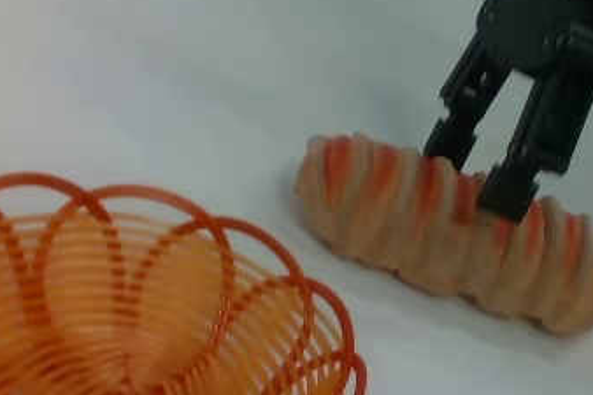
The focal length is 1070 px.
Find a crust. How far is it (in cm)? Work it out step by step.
Pixel: (458, 234)
Opposite edges: (438, 295), (482, 175)
Span in pixels = √((482 - 438)² + (295 - 175)²) = 128 px
True span ≈ 5.0 cm
Depth = focal length · true span / span in pixels = 1070 · 5.0 / 128 = 41.8 cm
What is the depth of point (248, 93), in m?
0.491
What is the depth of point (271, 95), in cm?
49.8
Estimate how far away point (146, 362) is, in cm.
29.9
